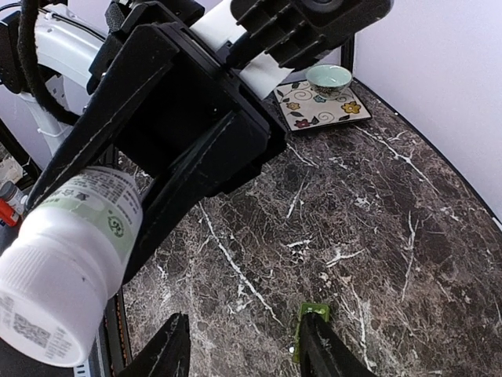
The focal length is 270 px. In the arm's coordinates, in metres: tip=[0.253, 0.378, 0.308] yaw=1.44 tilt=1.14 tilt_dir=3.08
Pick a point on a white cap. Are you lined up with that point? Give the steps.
White cap: at (51, 304)
Where the gripper would land if it went straight down: (274, 361)
Offset right in the image ≈ -0.023 m
Offset up in the image ≈ -0.013 m (as if seen from straight overhead; perspective puts the point's pixel above the landing spot)
Image right, in the arm's axes = (cos(yaw), sin(yaw)) = (cos(1.44), sin(1.44)) = (0.130, 0.991)
Image up, in the arm's axes = (-sin(yaw), cos(yaw)) = (-0.991, 0.130)
Move = offset right · image right + offset up · image up = -0.023 · (0.130, 0.991) + (-0.013) · (-0.991, 0.130) = (0.010, -0.024) m
Target = tip + move = (0.253, 0.378) + (0.010, -0.024) = (0.263, 0.354) m
Length of the move = √(0.010² + (-0.024)²) = 0.026 m
Lined up (within 0.02 m)? 0.026 ≥ 0.02, so no
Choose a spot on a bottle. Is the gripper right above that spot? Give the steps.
Bottle: at (65, 263)
Where the gripper would land if it went straight down: (274, 361)
Offset right in the image ≈ -0.024 m
Offset up in the image ≈ -0.004 m
Image right, in the arm's axes = (cos(yaw), sin(yaw)) = (cos(1.44), sin(1.44)) = (0.130, 0.991)
Image up, in the arm's axes = (-sin(yaw), cos(yaw)) = (-0.991, 0.130)
Move = offset right · image right + offset up · image up = -0.024 · (0.130, 0.991) + (-0.004) · (-0.991, 0.130) = (0.001, -0.024) m
Target = tip + move = (0.253, 0.378) + (0.001, -0.024) = (0.254, 0.354) m
Length of the move = √(0.001² + (-0.024)²) = 0.024 m
Lined up (within 0.02 m)? 0.024 ≥ 0.02, so no
